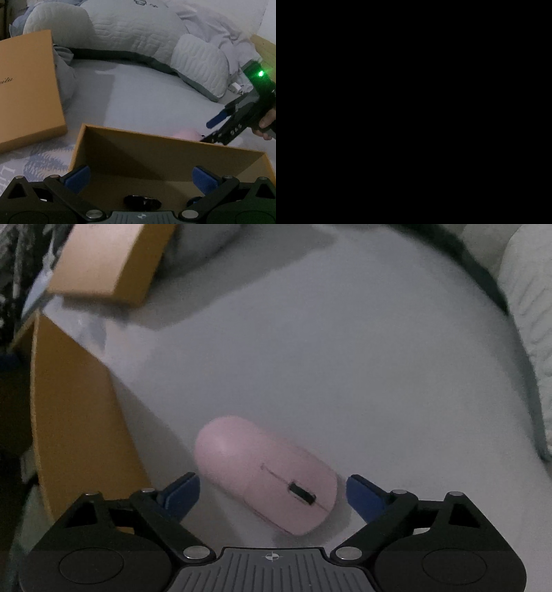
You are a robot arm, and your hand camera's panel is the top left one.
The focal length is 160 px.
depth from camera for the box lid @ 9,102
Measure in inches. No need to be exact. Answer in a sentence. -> The depth is 9 inches.
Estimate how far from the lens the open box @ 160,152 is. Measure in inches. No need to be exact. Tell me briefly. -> Approximately 8 inches.
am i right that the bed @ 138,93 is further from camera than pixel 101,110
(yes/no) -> yes
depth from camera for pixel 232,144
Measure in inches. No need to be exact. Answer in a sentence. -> Pixel 232,144 sits about 15 inches away.
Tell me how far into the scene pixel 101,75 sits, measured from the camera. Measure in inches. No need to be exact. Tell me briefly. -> Depth: 20 inches.
